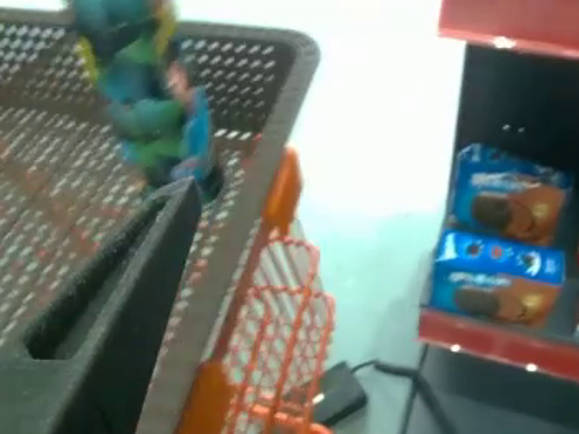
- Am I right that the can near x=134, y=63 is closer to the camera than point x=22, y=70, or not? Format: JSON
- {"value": true}
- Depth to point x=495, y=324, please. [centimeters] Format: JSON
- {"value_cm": 57.9}
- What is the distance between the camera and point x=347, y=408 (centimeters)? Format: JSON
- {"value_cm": 100.9}
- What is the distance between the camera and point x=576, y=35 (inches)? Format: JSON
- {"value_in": 12.3}
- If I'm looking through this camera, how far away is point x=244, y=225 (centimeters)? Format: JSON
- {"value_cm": 27.4}
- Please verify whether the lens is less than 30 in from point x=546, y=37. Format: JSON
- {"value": true}
